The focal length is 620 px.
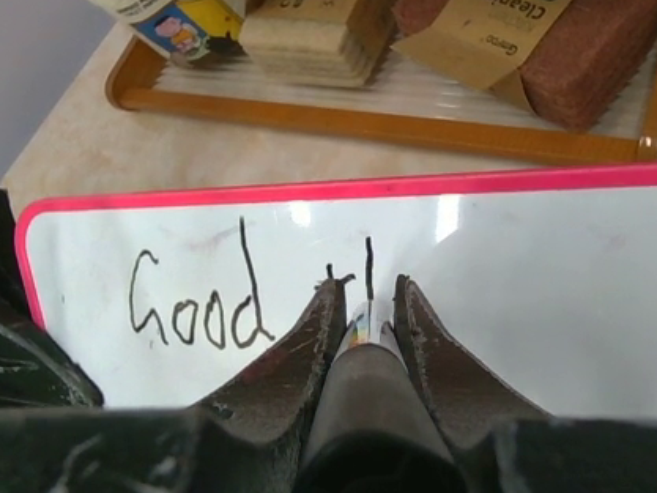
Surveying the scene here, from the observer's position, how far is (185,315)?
0.836 ft

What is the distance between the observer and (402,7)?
401 millimetres

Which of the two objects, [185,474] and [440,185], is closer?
[185,474]

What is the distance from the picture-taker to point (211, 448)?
41 mm

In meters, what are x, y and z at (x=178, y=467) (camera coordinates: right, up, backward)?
(-0.009, -0.013, -0.038)

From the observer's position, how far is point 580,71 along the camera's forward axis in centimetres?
31.4

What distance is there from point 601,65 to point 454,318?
21.0 cm

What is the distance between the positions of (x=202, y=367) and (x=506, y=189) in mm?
147

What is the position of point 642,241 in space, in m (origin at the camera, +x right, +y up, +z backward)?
(0.083, 0.001, -0.157)

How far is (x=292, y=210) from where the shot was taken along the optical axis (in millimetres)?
213

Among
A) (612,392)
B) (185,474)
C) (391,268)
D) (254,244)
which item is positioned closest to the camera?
(185,474)

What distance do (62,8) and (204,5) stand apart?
0.975 ft

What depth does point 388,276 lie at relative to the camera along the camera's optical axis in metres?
0.201

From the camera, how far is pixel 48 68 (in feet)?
2.397

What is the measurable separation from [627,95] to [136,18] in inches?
15.08

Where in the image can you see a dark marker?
[360, 426]

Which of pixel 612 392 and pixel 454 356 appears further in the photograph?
pixel 612 392

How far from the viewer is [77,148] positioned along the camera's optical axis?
2.104 feet
